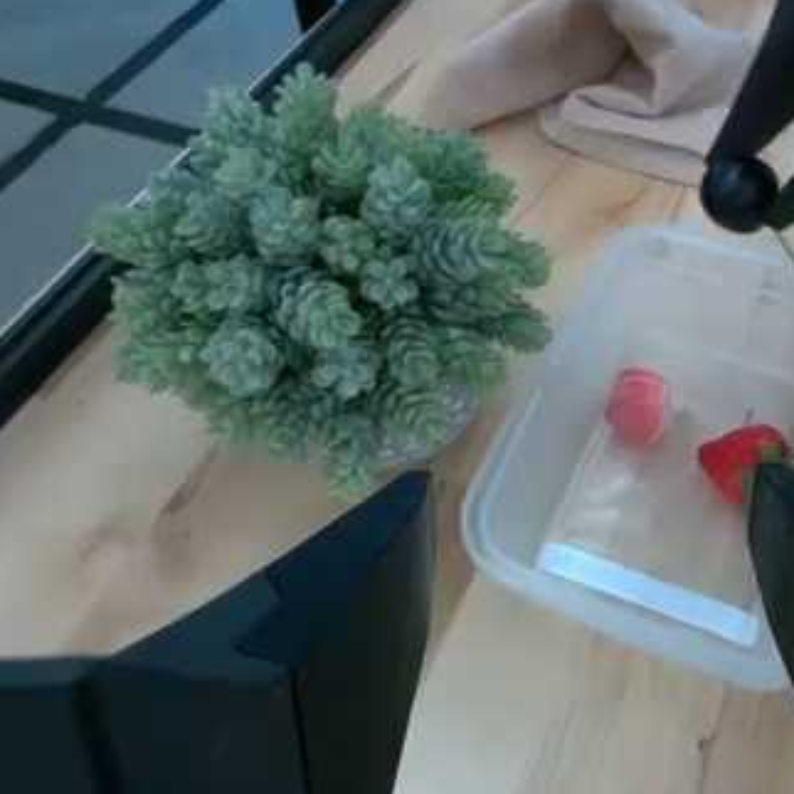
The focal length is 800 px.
Q1. how far forward must the claw go to be level with the red toy strawberry seen at (755, 445)
(Unit: cm)
A1. 17.5 centimeters

Q2. Relative to the gripper, how far over to the left or right is the red toy strawberry seen at (755, 445) (cm)?
A2. right 8.0 centimeters

